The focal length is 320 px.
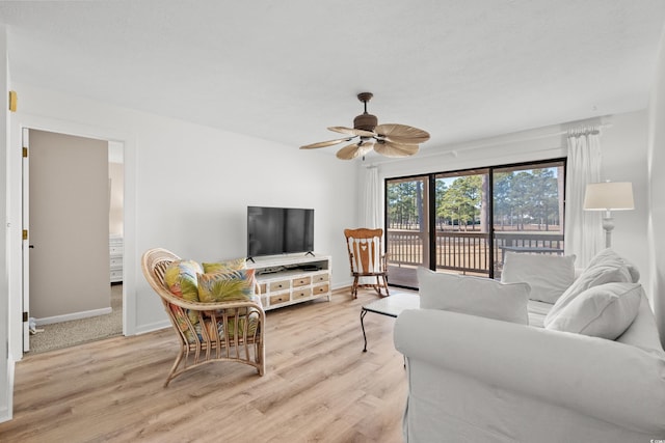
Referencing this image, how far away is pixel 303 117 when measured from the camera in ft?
11.9

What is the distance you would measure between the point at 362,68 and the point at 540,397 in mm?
2299

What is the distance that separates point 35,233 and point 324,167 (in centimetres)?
382

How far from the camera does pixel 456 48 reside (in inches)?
85.4

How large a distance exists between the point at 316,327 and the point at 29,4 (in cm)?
330

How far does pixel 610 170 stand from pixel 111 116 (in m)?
5.34

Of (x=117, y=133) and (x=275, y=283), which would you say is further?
(x=275, y=283)

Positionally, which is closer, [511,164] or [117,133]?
[117,133]

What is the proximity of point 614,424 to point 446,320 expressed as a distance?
57cm

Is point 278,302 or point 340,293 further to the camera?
point 340,293

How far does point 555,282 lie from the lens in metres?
2.88

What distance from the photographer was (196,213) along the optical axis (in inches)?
151

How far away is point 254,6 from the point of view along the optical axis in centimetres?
176

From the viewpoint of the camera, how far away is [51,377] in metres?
2.40

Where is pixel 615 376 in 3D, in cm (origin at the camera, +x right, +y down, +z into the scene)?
(83, 45, 93)

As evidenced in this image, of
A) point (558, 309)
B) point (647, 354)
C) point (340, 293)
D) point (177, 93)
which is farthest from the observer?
point (340, 293)

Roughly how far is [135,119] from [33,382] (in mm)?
2469

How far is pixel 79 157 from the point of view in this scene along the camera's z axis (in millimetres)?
3818

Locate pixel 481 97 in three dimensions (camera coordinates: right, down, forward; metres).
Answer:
(1.41, -1.18, 3.03)

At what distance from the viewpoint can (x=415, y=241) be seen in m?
5.47

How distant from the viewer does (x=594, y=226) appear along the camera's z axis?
11.6ft

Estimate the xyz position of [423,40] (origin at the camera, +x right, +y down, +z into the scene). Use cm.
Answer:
(59, -118, 208)

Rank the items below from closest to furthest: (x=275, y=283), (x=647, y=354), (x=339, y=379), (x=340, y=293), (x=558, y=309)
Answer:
(x=647, y=354) < (x=558, y=309) < (x=339, y=379) < (x=275, y=283) < (x=340, y=293)
